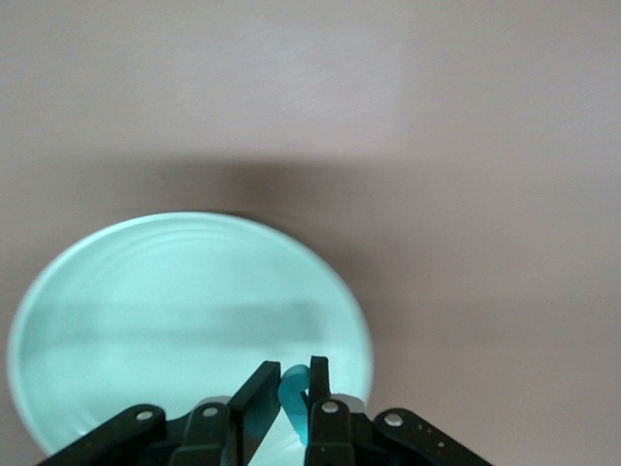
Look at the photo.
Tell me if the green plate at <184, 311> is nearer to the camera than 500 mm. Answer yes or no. yes
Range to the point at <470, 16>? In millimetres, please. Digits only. 203
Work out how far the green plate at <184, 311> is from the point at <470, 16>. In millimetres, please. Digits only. 235
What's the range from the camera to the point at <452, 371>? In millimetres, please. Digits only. 265
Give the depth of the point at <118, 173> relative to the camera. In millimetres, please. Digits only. 209
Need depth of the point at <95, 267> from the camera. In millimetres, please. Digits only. 208
